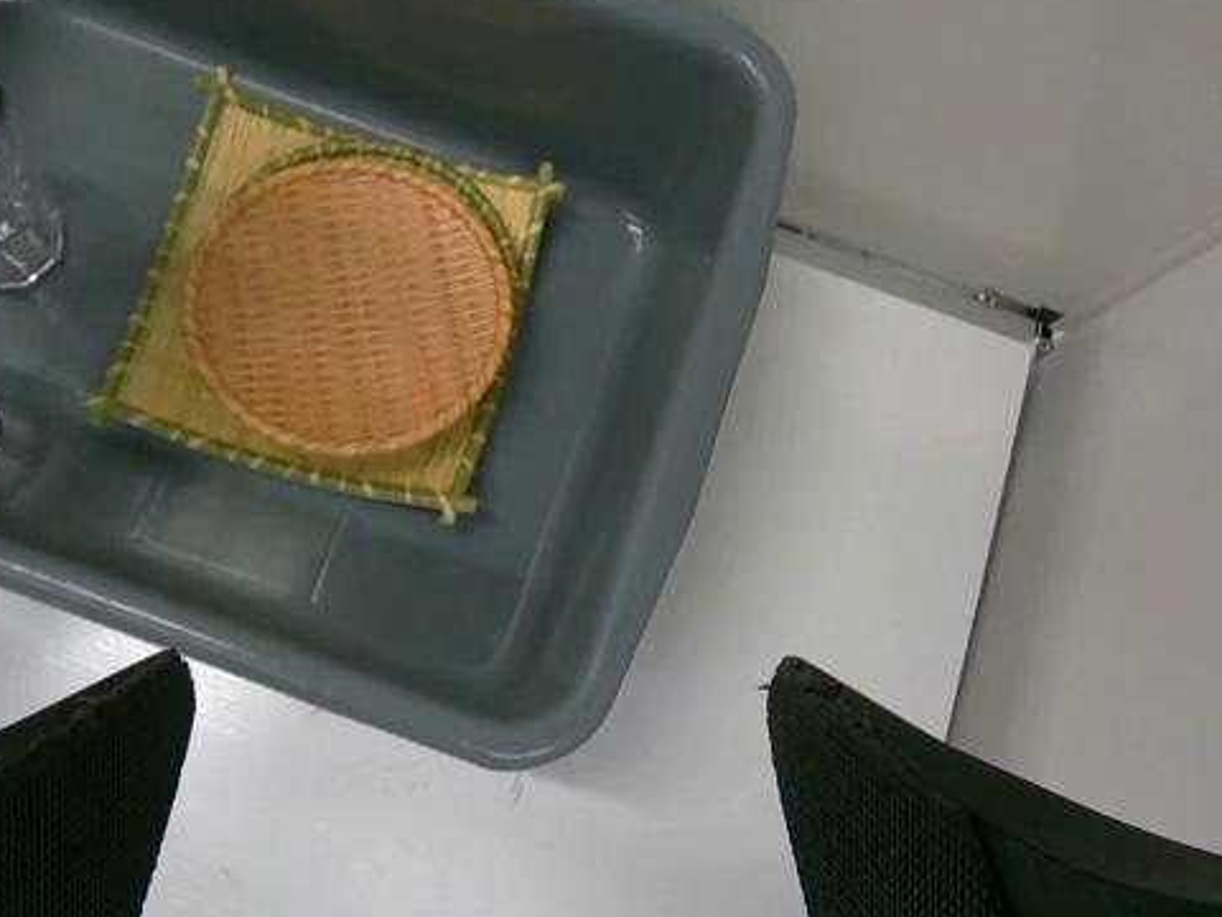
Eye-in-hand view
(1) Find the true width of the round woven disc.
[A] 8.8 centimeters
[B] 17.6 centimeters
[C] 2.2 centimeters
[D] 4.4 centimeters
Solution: [B]
